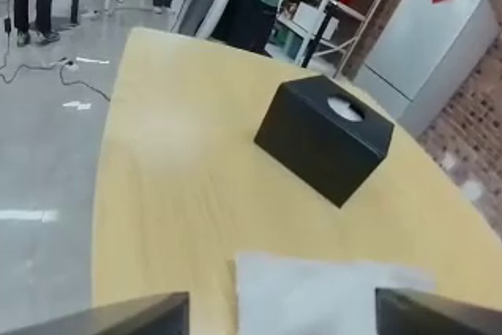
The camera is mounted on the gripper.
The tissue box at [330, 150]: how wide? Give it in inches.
~4.4 inches
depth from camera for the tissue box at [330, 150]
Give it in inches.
~8.5 inches
